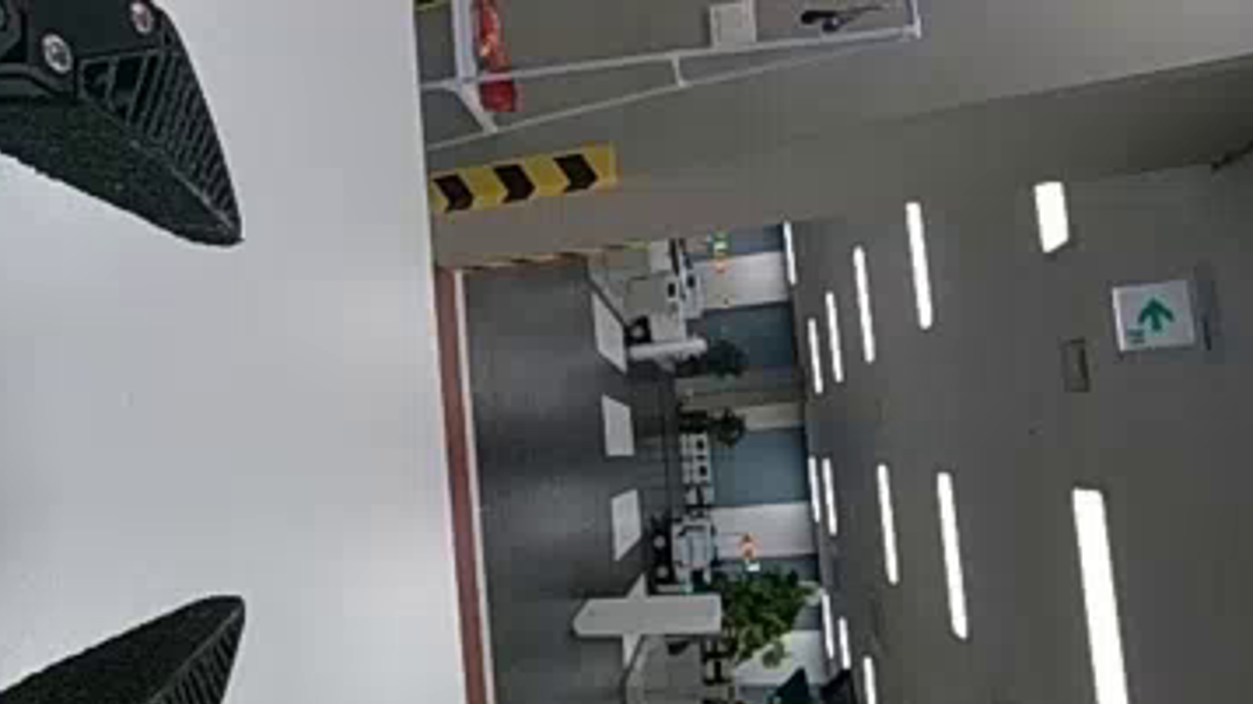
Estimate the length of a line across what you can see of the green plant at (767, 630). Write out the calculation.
Physical size ~ 92.2 cm
Edges: (763, 574), (770, 662)
Size in pixels = sqrt((770 - 763)**2 + (662 - 574)**2) = 88 px
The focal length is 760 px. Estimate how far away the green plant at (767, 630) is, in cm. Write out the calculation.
Distance from the camera = focal length * physical size / size in pixels = 760 * 92.2 / 88 = 796.3 cm
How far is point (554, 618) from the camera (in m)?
4.411
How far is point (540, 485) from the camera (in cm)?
442.8
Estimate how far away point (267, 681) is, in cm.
38.8
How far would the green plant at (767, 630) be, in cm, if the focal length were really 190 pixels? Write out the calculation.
Distance from the camera = focal length * physical size / size in pixels = 190 * 92.2 / 88 = 199.1 cm
